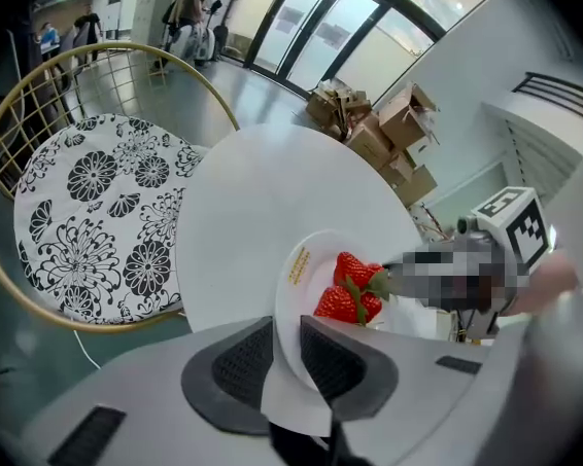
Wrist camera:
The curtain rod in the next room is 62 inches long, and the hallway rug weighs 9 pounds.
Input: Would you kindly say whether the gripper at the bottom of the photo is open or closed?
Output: The gripper is open.
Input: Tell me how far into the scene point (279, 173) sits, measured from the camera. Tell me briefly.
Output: Somewhere near 18.6 centimeters.
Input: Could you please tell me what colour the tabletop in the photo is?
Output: White
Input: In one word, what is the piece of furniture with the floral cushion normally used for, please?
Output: Sitting
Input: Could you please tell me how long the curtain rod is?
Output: The curtain rod is 62 inches long.
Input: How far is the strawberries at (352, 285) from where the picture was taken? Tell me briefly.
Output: Somewhere near 12.6 centimeters.
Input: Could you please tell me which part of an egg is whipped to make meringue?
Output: The egg white
